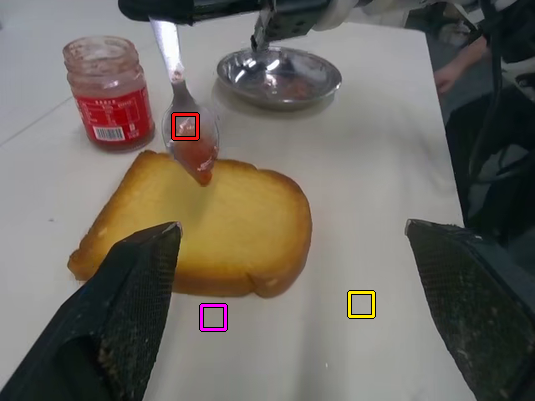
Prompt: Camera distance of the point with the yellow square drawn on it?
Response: 19.6 centimetres

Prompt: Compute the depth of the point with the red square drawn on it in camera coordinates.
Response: 16.4 centimetres

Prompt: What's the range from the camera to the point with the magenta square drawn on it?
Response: 18.5 centimetres

